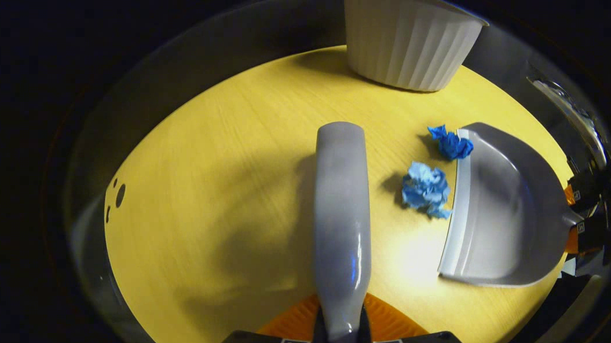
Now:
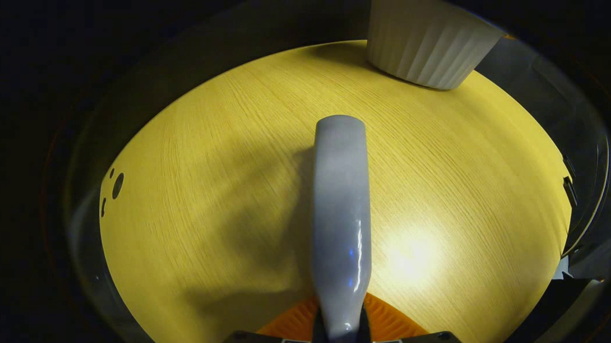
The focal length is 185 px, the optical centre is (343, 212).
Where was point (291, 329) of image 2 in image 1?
on the gripper
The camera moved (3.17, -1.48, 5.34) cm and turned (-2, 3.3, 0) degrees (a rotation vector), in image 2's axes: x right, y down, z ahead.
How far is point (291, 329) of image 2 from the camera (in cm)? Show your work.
In image 1: it moves with the camera, so can't triangulate
Depth ≈ 8.2 cm
